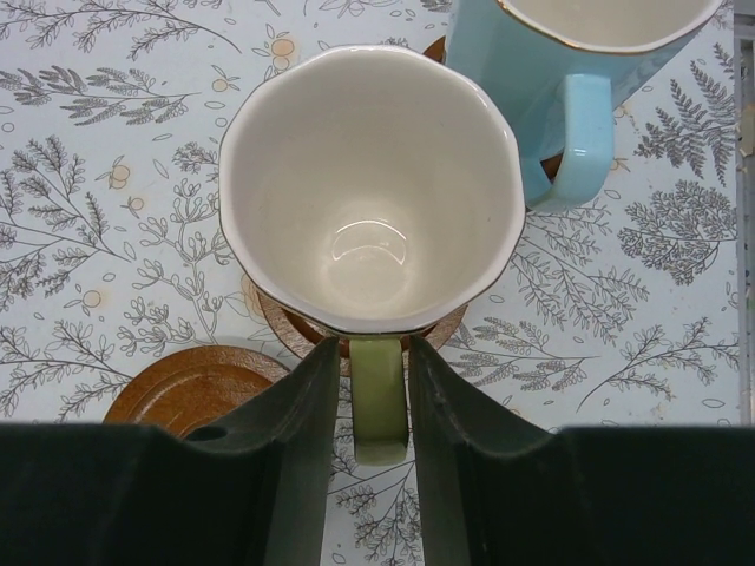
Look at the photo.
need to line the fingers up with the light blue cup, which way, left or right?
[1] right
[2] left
1
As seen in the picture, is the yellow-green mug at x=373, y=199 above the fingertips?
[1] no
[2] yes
2
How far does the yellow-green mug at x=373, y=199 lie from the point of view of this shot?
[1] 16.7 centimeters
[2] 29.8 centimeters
1
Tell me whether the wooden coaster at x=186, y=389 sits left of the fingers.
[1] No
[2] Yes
2
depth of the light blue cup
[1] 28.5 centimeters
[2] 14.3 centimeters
2
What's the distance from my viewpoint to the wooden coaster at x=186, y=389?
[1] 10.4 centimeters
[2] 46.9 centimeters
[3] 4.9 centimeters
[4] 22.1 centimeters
4
